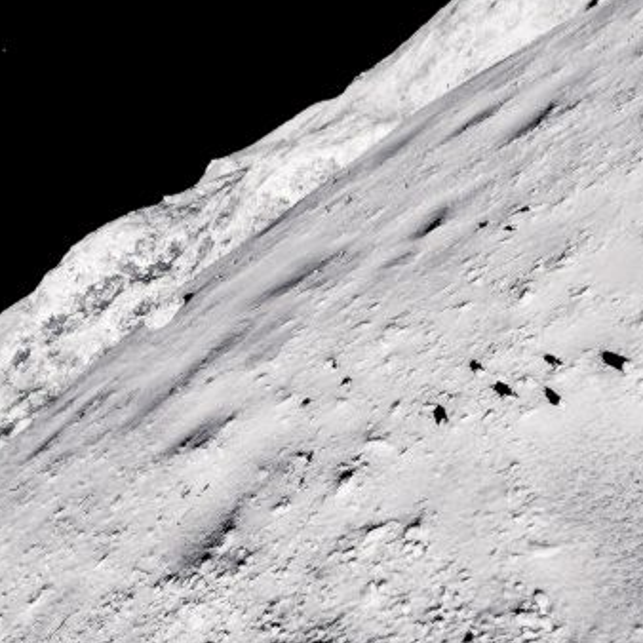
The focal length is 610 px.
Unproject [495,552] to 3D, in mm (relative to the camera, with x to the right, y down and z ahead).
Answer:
(601, 829, 2322)

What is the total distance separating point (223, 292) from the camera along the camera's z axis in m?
6.91

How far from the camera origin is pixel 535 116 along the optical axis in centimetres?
531

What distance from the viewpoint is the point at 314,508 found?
9.80 feet

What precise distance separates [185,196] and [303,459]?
33.7 feet

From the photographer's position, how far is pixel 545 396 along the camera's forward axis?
108 inches

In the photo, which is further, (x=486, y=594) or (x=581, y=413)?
(x=581, y=413)

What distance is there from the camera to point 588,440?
8.12ft

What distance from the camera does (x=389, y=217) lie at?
5462 millimetres

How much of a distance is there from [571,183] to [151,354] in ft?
15.0

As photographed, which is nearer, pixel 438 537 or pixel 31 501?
pixel 438 537

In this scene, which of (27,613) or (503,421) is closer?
(503,421)

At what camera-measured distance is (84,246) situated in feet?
37.6

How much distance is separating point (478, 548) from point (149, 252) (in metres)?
9.70

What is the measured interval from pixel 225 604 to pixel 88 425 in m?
3.71

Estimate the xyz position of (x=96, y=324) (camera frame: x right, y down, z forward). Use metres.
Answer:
(-3.88, 0.05, 9.91)

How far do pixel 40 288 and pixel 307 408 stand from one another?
9513 millimetres

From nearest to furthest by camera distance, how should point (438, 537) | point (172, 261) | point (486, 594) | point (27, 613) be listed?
point (486, 594), point (438, 537), point (27, 613), point (172, 261)

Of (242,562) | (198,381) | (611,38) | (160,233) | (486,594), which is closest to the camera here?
(486,594)

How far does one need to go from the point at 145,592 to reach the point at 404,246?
9.80ft

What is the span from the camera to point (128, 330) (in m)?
9.50

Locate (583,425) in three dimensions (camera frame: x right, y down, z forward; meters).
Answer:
(0.98, 0.40, 2.54)

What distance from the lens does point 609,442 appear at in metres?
2.42
